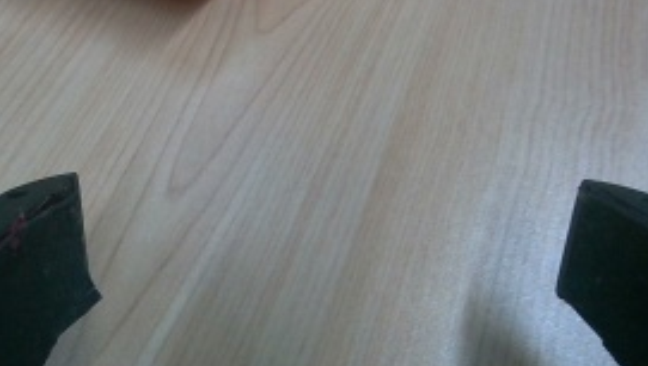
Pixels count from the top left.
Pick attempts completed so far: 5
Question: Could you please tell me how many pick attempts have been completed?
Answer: 5 pick attempts.

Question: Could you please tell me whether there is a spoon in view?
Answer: No, there isn't.

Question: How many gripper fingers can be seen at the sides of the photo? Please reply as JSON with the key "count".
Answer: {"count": 2}

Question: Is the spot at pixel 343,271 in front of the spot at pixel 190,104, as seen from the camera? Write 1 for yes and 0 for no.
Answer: 1

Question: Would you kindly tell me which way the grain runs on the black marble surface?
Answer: The surface is light wood-grain, not black marble; its grain runs diagonally.

